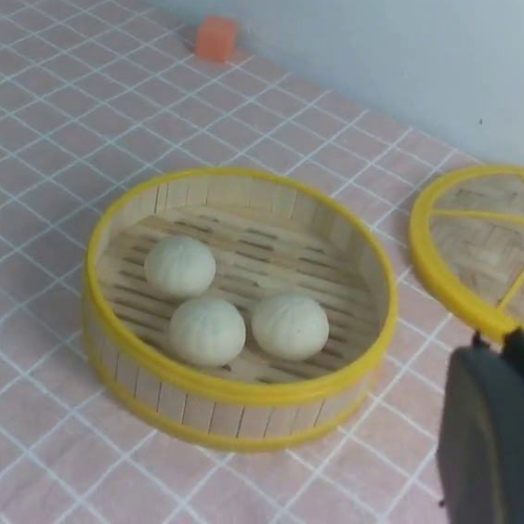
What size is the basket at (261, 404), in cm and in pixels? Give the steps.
Actual span ≈ 21.5 cm
Edge pixels: (84, 310), (396, 310)
Span in pixels = 396 - 84 = 312 px
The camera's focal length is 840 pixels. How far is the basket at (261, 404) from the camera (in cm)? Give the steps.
Depth = focal length × actual span / span in pixels = 840 × 21.5 / 312 = 57.9 cm
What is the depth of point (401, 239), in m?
0.736
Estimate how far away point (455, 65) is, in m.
0.809
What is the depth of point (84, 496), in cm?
53.1
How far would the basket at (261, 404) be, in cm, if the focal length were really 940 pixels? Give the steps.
Depth = focal length × actual span / span in pixels = 940 × 21.5 / 312 = 64.8 cm
